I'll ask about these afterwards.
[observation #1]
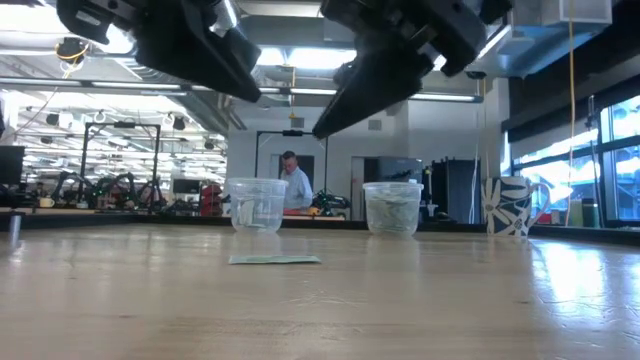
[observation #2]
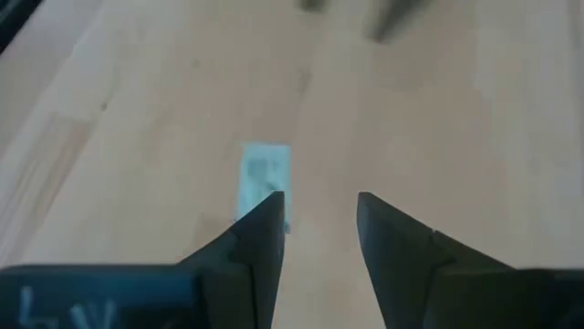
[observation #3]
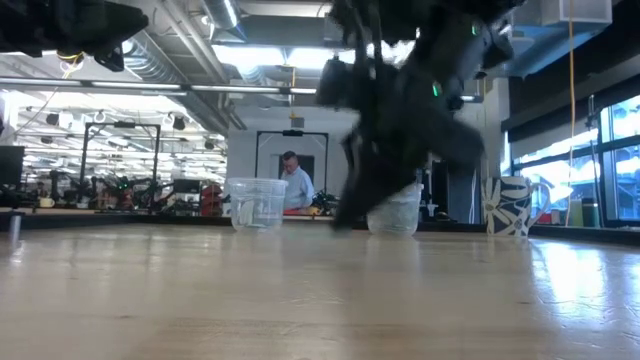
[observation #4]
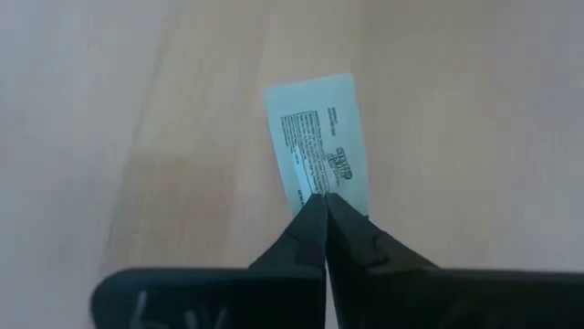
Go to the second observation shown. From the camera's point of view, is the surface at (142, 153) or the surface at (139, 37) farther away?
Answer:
The surface at (139, 37)
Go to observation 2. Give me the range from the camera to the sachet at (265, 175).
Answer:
21.7 cm
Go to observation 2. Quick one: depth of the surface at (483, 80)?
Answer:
26.7 cm
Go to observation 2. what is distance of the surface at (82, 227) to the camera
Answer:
19.3 cm
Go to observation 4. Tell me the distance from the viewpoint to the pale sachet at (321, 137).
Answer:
11.9 cm
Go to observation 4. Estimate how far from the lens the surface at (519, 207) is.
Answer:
14.3 cm
